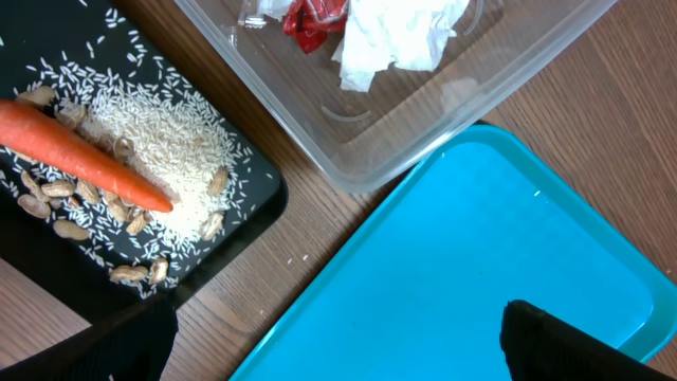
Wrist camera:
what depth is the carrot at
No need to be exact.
23 cm
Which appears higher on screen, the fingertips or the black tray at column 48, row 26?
the black tray at column 48, row 26
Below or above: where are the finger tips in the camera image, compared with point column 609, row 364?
above
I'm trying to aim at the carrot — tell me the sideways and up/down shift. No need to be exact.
20 cm to the left; 1 cm up
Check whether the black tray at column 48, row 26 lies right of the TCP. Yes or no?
no
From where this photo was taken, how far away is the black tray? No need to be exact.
24 cm
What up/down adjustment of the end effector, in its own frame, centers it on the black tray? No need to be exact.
7 cm up
